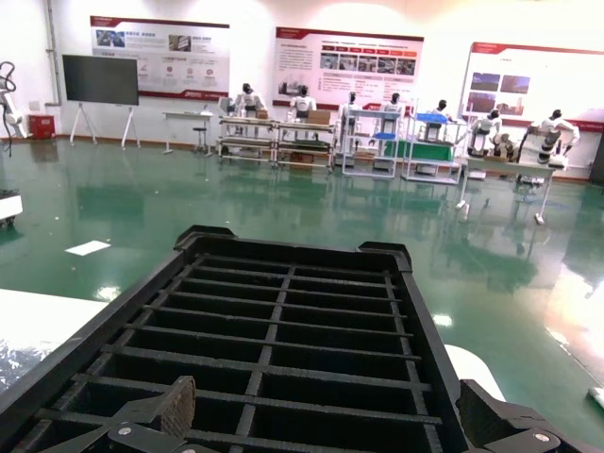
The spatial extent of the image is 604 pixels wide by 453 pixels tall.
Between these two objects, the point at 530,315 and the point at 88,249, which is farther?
the point at 88,249

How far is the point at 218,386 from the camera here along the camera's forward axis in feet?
1.123

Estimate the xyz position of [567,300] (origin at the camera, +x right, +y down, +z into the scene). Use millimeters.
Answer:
(1889, 514, 2619)

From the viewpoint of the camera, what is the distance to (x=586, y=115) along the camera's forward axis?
6226 mm

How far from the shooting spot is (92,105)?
7207mm

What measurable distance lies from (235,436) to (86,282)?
7.650 ft

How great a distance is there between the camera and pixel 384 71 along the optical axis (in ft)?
21.416

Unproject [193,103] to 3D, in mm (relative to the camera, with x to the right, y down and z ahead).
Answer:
(-2150, -2454, 7199)

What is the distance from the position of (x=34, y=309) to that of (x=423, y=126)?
245.41 inches

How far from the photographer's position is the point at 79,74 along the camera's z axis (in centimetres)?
681.4

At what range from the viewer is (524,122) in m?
6.313

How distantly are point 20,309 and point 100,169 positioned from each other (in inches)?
219.89

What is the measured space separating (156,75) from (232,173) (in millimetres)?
2841

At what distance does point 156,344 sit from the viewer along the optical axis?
0.387m

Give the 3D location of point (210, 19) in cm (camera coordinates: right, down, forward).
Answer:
(-170.3, -383.7, 670.9)

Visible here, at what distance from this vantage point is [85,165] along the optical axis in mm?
5647

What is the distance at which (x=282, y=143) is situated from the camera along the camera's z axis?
6.682 metres

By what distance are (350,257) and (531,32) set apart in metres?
7.442

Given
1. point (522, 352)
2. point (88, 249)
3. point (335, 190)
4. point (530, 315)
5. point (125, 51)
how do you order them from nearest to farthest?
1. point (522, 352)
2. point (530, 315)
3. point (88, 249)
4. point (335, 190)
5. point (125, 51)

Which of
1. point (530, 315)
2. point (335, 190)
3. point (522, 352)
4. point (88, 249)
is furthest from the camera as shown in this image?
point (335, 190)

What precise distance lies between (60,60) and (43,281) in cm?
670.7

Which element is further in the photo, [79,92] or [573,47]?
[79,92]

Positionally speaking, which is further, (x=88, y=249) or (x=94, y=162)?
(x=94, y=162)
